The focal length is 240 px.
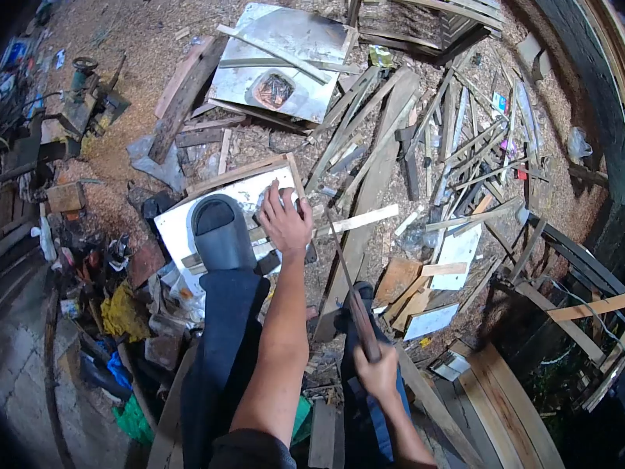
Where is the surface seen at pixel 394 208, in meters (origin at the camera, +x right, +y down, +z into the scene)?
(0.184, -0.058, 0.519)

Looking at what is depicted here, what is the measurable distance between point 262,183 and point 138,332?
902 mm

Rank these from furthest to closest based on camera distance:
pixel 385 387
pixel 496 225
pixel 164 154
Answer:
pixel 496 225, pixel 164 154, pixel 385 387

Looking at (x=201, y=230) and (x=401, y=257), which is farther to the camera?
(x=401, y=257)

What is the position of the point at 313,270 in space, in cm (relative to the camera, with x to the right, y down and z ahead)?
(0.4, 14.4, 95.9)

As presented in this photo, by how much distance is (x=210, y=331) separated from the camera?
0.964 feet

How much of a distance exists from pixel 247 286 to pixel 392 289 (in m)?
0.79

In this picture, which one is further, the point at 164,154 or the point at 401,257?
the point at 401,257

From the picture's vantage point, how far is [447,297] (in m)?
1.07

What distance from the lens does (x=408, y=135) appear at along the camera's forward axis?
2.396ft

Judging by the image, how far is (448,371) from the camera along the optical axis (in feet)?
4.00

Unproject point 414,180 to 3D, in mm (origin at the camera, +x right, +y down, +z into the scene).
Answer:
(376, -202, 820)

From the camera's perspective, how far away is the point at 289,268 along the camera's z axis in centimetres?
43.0

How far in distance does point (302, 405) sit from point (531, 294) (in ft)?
4.67

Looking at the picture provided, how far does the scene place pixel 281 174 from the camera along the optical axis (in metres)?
0.48

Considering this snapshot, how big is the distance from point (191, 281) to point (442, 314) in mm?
1170

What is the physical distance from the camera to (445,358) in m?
1.21

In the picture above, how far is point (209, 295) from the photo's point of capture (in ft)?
1.14

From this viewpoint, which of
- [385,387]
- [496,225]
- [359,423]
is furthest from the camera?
[496,225]

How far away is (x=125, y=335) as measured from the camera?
0.80m

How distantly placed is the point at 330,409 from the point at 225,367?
4.528ft

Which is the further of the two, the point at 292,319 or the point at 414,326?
the point at 414,326

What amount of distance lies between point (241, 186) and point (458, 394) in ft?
5.90
